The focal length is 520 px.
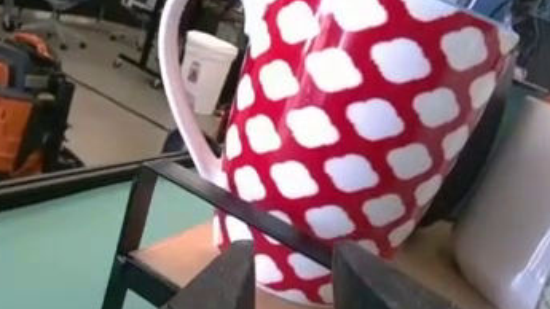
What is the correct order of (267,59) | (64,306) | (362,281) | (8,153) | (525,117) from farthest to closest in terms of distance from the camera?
(8,153)
(64,306)
(525,117)
(267,59)
(362,281)

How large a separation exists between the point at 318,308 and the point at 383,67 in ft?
0.27

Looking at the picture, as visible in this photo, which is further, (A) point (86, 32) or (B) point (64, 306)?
(A) point (86, 32)

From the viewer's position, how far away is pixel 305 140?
15.6cm

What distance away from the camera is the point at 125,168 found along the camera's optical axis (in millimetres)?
584

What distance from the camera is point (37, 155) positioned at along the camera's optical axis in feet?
6.64

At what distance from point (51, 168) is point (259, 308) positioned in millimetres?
2186

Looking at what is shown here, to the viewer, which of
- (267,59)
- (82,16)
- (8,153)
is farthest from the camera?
(82,16)

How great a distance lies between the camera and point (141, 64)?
4.63 metres

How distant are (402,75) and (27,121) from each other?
1.98 metres

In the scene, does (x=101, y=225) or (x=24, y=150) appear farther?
(x=24, y=150)

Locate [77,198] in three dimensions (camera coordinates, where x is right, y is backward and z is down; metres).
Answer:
(-0.195, -0.496, 0.043)

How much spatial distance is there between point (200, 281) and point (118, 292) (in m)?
0.10

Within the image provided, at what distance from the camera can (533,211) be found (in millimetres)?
221

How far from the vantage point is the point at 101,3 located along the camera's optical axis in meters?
4.72

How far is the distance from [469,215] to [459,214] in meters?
0.01

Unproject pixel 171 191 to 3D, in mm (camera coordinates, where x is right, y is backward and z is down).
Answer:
(-116, -571, 42)

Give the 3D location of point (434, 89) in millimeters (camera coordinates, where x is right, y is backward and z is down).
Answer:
(45, -149, -18)

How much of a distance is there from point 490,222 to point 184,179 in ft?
0.49

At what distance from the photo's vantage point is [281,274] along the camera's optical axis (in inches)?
6.80

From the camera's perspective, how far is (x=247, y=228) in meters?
0.17

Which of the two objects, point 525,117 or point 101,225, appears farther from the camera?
point 101,225

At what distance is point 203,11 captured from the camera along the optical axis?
4.84 m
